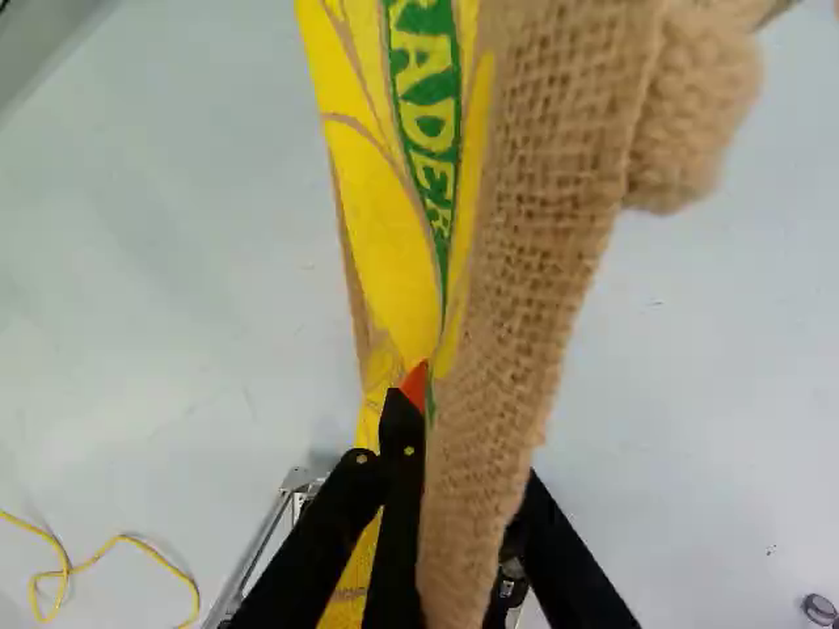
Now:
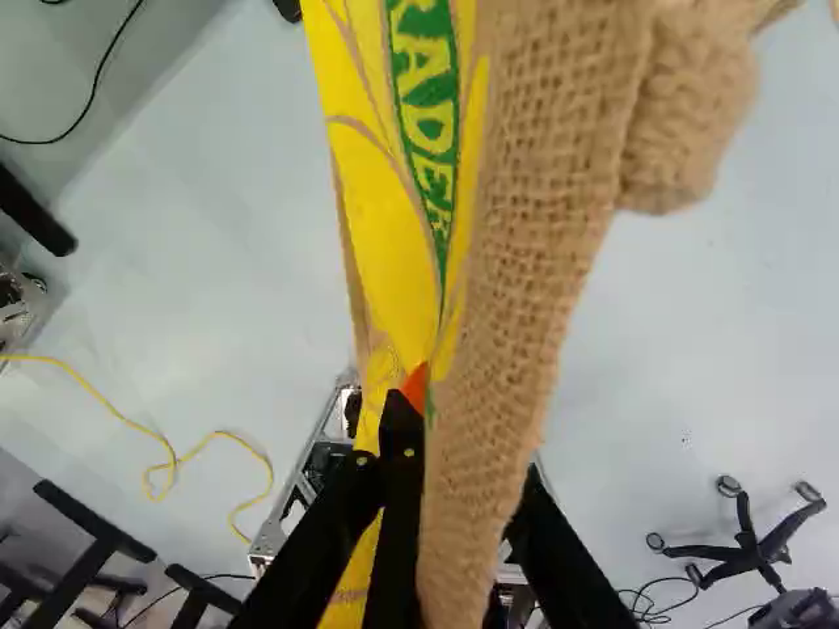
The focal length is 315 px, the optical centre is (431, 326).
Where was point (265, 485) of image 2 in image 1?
[191, 610]
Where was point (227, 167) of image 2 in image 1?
[148, 164]
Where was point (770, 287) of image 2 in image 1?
out of view
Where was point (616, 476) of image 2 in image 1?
[681, 605]
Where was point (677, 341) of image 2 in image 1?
[772, 424]
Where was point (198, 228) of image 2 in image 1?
[103, 250]
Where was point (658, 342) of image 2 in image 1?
[749, 426]
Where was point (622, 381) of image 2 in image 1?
[697, 480]
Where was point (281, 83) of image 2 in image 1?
[230, 49]
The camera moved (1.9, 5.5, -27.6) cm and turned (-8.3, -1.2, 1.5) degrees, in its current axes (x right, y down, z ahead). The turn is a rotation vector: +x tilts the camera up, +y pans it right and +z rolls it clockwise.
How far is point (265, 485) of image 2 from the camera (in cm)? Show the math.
In image 1: (191, 610)
Lens distortion: too large to triangulate
Estimated depth ≈ 124.3 cm
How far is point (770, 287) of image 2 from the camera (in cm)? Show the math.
In image 1: out of view, so can't triangulate
Estimated depth ≈ 87.0 cm
